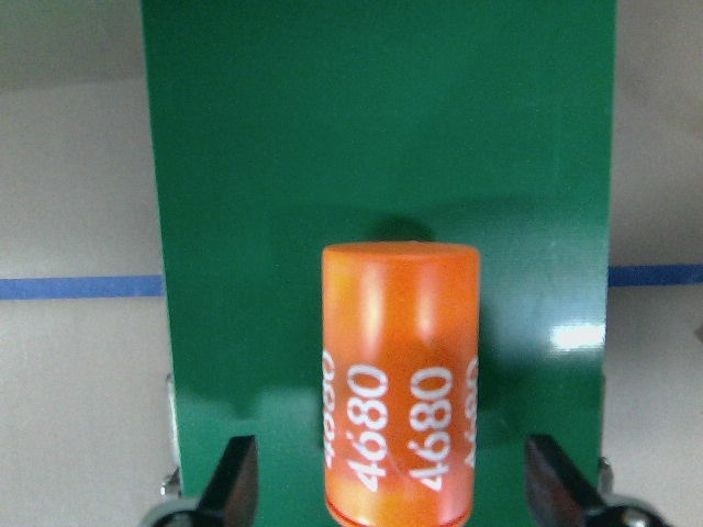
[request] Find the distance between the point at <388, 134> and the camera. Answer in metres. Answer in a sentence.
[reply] Measured from the camera, the point at <388, 134> is 0.163 m away.
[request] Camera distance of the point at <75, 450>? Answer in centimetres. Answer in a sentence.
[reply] In camera coordinates, the point at <75, 450> has a depth of 25.2 cm.
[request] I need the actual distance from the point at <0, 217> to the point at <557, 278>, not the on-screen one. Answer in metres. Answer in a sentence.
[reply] The estimated distance from the point at <557, 278> to the point at <0, 217> is 0.244 m.
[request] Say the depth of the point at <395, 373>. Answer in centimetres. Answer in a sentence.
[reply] In this image, the depth of the point at <395, 373> is roughly 13.3 cm.
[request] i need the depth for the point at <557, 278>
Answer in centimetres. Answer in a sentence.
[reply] The range from the camera to the point at <557, 278> is 17.1 cm.
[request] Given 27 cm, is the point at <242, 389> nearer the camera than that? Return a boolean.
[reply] True
